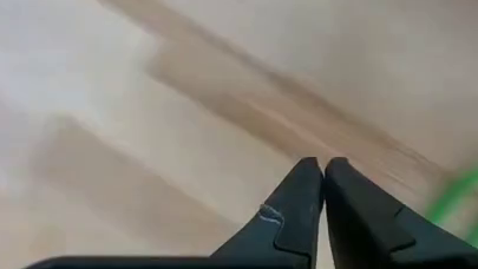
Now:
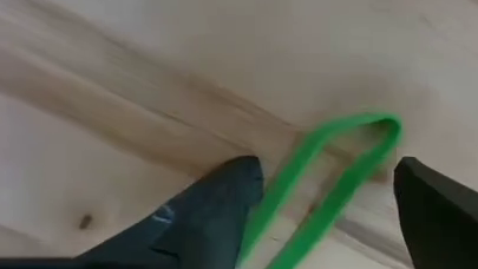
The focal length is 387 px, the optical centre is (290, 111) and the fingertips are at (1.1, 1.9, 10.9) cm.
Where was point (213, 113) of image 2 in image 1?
[383, 156]
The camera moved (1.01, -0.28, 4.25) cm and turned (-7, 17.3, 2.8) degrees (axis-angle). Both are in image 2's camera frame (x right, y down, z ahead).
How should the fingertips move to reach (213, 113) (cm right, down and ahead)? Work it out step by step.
In image 1: (383, 156)
Lens distortion: small
Without the rotation = (383, 156) rotated by (7, -17.3, -2.8) degrees = (265, 106)
Disparity in x = 265 - 213 = 52 px
Pixels from centre = 265 - 290 = -25 px
Depth = (focal length * move right - pixels from centre * move ahead) / disparity = (387 * 1.01 - (-25) * 4.25) / 52 = (390.87 - (-106.25)) / 52 = 497.12 / 52 = 9.6 cm
Right of the camera = (x - centre x) * depth / focal length = (213 - 290) * 9.6 / 387 = -1.9 cm
Down from the camera = (y - centre y) * depth / focal length = (113 - 111) * 9.6 / 387 = 0.0 cm
From the fingertips = (right, down, depth) - fingertips = (-1.9, 0.0, 9.6) - (1.1, 1.9, 10.9) = (-3.0, -1.9, -1.3) cm
Between the fingers? no
